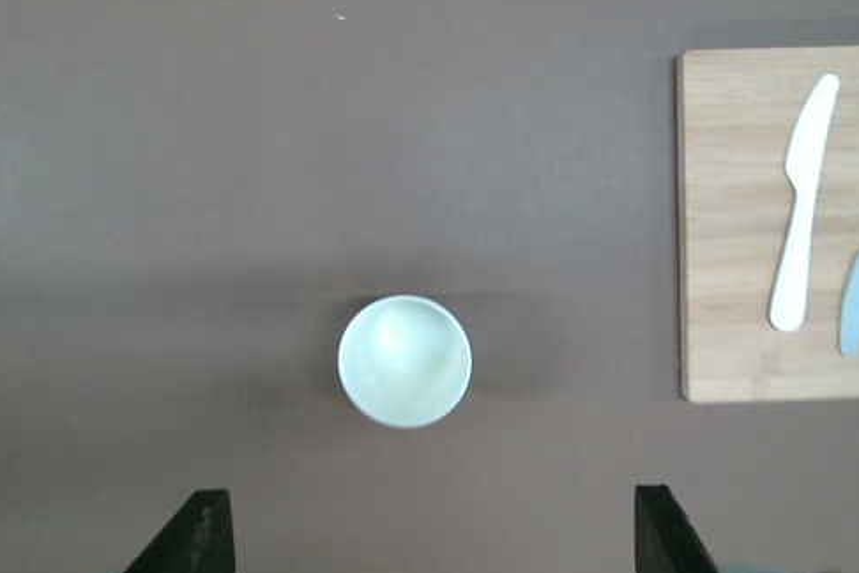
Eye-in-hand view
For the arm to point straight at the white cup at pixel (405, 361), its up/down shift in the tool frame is 4.4 centimeters down.
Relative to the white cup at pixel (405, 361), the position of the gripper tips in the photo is lower.
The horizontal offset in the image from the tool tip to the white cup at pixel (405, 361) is 3.3 centimeters left.
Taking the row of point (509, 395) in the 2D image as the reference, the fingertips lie below it.
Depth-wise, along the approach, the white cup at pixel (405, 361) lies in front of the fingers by 27.1 centimeters.
